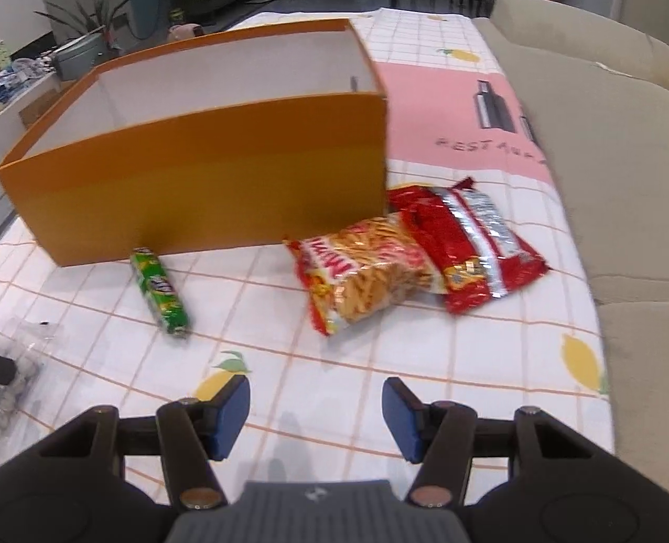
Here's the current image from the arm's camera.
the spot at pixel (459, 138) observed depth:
39 cm.
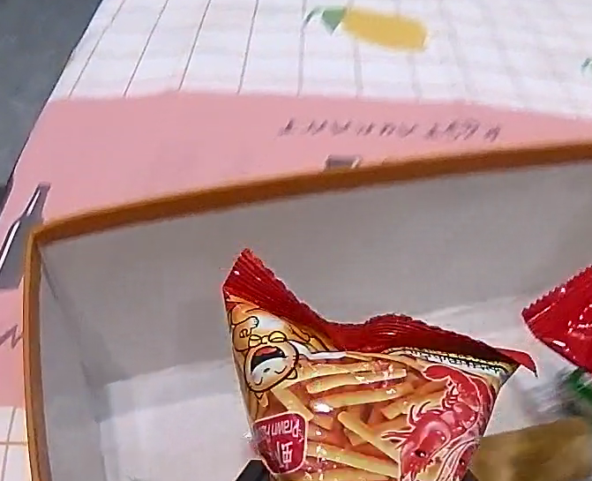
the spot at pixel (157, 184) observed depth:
44 cm.
